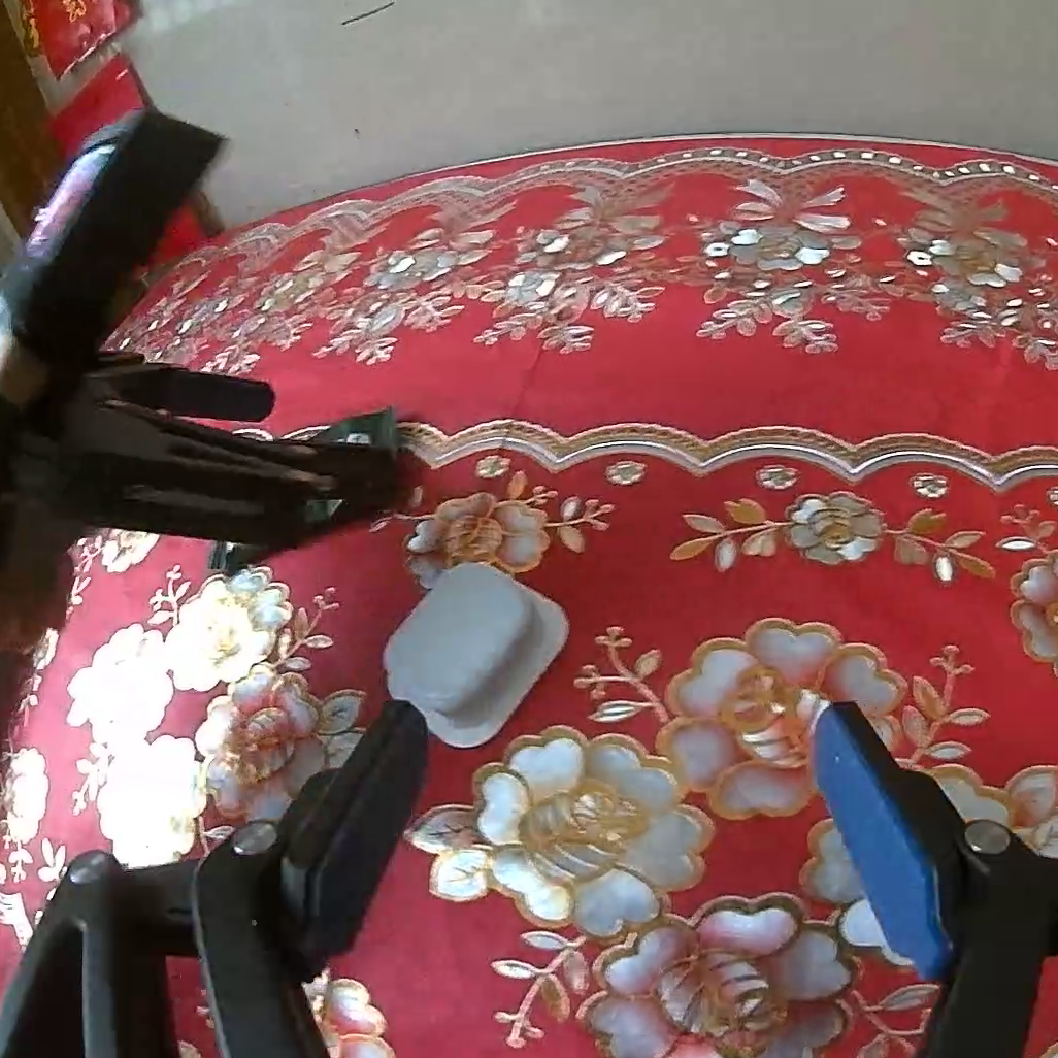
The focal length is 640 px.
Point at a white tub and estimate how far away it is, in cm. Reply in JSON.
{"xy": [473, 649], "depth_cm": 16.8}
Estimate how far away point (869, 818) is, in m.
0.086
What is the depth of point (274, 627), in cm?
20.6
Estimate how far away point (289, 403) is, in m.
0.284
